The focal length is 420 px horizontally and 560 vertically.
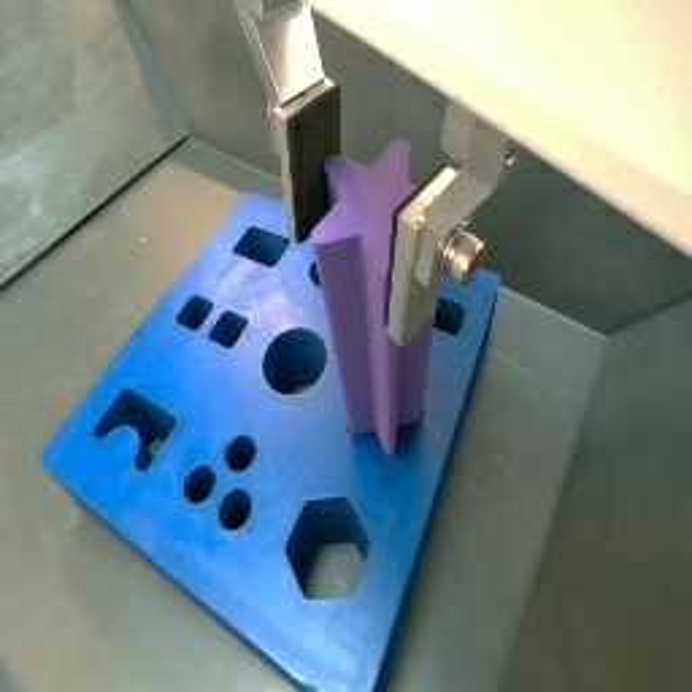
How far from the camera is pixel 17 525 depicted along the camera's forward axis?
29.7cm

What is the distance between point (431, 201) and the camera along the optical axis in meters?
0.109

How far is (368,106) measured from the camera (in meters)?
0.383

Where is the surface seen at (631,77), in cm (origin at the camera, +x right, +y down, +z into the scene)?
(4.3, -2.9, 6.1)

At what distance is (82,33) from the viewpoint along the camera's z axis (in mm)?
499

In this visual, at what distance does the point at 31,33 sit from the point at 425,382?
54.6 centimetres

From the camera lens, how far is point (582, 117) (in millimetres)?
66

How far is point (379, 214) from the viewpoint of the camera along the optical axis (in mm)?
139

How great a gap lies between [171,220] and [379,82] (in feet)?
0.818

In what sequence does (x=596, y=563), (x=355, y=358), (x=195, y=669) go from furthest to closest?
(x=195, y=669), (x=596, y=563), (x=355, y=358)

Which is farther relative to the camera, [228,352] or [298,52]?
[228,352]

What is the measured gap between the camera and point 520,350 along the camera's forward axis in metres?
0.327

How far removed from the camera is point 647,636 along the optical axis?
178mm

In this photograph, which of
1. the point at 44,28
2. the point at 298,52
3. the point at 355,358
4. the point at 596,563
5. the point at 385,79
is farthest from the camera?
the point at 44,28

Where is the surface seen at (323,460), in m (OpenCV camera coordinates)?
(-0.009, 0.049, 0.240)

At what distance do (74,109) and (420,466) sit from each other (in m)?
0.502

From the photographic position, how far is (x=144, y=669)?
24.2 centimetres

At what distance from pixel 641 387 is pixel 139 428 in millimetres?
335

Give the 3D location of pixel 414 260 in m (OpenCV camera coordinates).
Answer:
(0.020, -0.017, 0.111)

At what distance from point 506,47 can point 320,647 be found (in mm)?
189

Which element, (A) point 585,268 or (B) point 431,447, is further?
(A) point 585,268

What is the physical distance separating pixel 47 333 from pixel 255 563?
30.6 centimetres

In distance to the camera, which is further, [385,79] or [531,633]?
[385,79]
